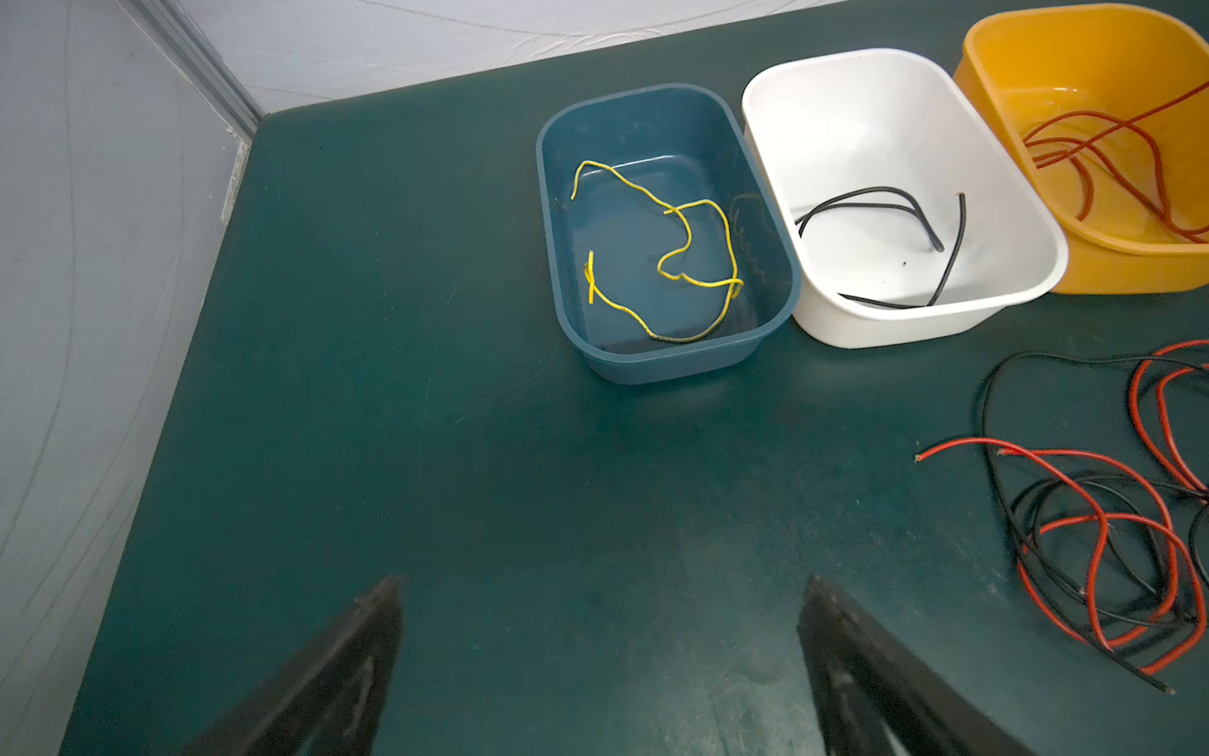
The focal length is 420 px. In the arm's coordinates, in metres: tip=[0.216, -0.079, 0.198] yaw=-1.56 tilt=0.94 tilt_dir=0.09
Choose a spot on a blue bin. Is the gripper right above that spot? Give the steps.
Blue bin: pixel (665, 135)
Spot straight below the gripper: (626, 599)
Gap right in the image: about 0.052 m
Gap up in the image: about 0.363 m
Image right, in the arm's axes = (cos(yaw), sin(yaw)) = (cos(-1.56), sin(-1.56)) = (0.011, -1.000)
Image up, in the arm's axes = (-sin(yaw), cos(yaw)) = (1.000, 0.011)
Move = gap right * image right + gap up * image up = 0.052 * (0.011, -1.000) + 0.363 * (1.000, 0.011) = (0.364, -0.048) m
New position = tip + move = (0.216, -0.079) + (0.364, -0.048) = (0.580, -0.127) m
Distance to move = sqrt(0.364^2 + (-0.048)^2) = 0.367 m
Lined up (within 0.02 m)? 0.367 >= 0.02, so no
